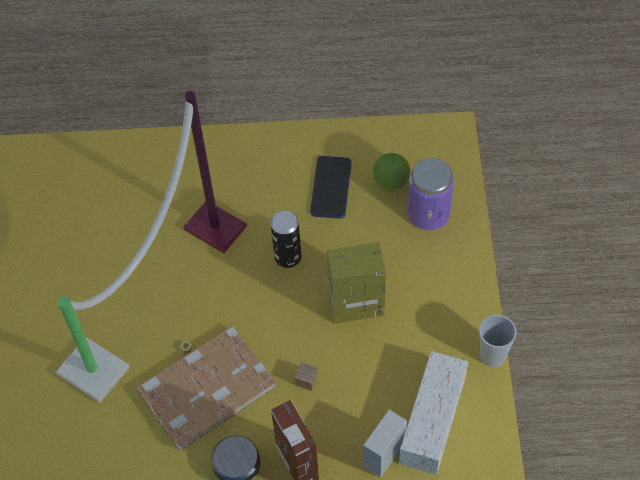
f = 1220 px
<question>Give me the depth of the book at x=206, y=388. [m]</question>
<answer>Roughly 2.24 m from the viewpoint.</answer>
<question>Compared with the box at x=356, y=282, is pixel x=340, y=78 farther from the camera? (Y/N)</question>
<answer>Y</answer>
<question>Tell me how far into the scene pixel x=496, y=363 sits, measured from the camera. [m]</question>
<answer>It's roughly 2.25 m from the lens.</answer>
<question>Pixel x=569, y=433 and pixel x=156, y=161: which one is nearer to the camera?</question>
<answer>Pixel x=156, y=161 is closer.</answer>
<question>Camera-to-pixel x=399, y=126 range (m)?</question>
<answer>Pixel x=399, y=126 sits about 2.56 m away.</answer>
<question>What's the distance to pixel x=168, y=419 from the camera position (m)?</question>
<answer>About 2.21 m from the camera.</answer>
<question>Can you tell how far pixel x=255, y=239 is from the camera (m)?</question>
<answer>2.42 m from the camera.</answer>
